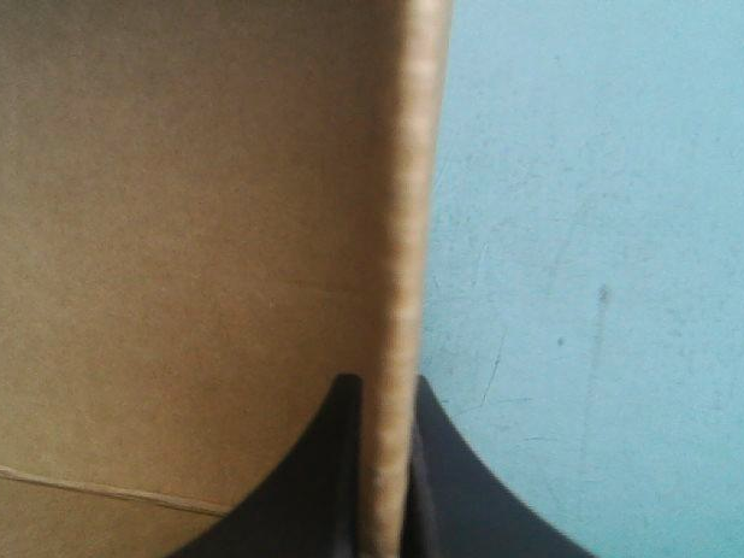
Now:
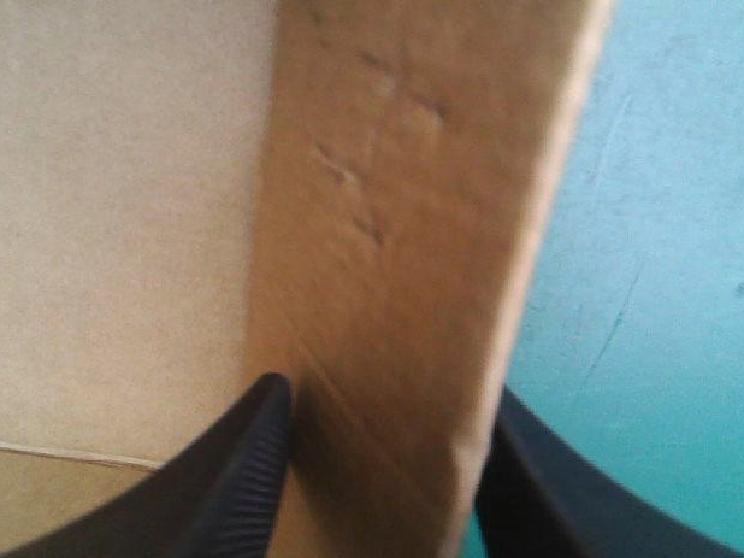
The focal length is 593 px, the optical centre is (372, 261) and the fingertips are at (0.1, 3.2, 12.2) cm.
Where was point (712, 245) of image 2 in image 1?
[540, 318]
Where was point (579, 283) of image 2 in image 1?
[474, 340]
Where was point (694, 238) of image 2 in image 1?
[531, 313]
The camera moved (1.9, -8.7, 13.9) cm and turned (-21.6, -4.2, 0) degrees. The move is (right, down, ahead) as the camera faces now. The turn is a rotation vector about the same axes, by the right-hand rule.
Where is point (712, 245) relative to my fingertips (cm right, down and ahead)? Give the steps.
Match in image 1: (540, 318)
Lens distortion: small
With the camera's turn undone = (540, 318) rotated by (21.6, 4.2, 0) degrees = (596, 88)
Shift in y = 88 - 245 = -157 px
Pixels from centre = 88 - 261 = -173 px
Depth = (focal length * move down - pixels from centre * move ahead) / shift = (593 * (-8.7) - (-173) * 13.9) / (-157) = (-5159.1 - (-2404.7)) / (-157) = -2754.4 / (-157) = 17.5 cm
Right of the camera = (x - centre x) * depth / focal length = (712 - 372) * 17.5 / 593 = 10.0 cm
Down from the camera = (y - centre y) * depth / focal length = (245 - 261) * 17.5 / 593 = -0.5 cm
Offset = (right, down, depth) - fingertips = (10.0, -0.5, 17.5) - (0.1, 3.2, 12.2) = (9.9, -3.7, 5.3) cm
Would closing now pinch that exact spot? no
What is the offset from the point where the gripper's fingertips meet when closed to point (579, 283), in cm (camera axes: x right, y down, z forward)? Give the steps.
Match in image 1: (474, 340)
Lens distortion: small
With the camera's turn undone = (474, 340) rotated by (21.6, 4.2, 0) degrees = (523, 112)
Shift in y = 112 - 283 = -171 px
Pixels from centre = 112 - 261 = -149 px
Depth = (focal length * move down - pixels from centre * move ahead) / shift = (593 * (-8.7) - (-149) * 13.9) / (-171) = (-5159.1 - (-2071.1)) / (-171) = -3088 / (-171) = 18.1 cm
Right of the camera = (x - centre x) * depth / focal length = (579 - 372) * 18.1 / 593 = 6.3 cm
Down from the camera = (y - centre y) * depth / focal length = (283 - 261) * 18.1 / 593 = 0.7 cm
Offset = (right, down, depth) - fingertips = (6.3, 0.7, 18.1) - (0.1, 3.2, 12.2) = (6.2, -2.5, 5.9) cm
Would closing now pinch that exact spot? no
